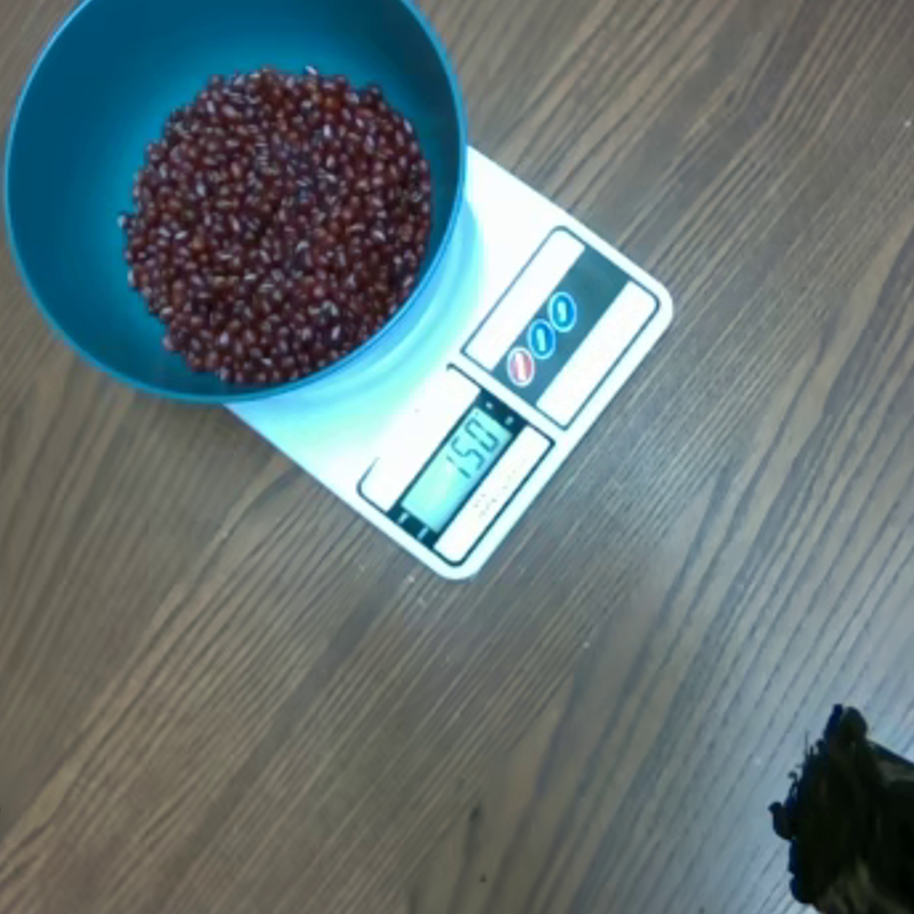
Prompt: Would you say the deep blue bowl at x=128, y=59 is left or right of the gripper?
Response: Left

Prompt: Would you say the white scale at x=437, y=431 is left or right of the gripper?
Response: Right

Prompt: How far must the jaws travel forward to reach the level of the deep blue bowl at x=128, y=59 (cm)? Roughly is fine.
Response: 30cm

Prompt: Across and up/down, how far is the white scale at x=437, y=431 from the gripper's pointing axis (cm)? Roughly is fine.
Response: Right by 1cm and down by 7cm

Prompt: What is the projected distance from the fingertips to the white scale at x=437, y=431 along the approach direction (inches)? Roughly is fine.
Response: 10in

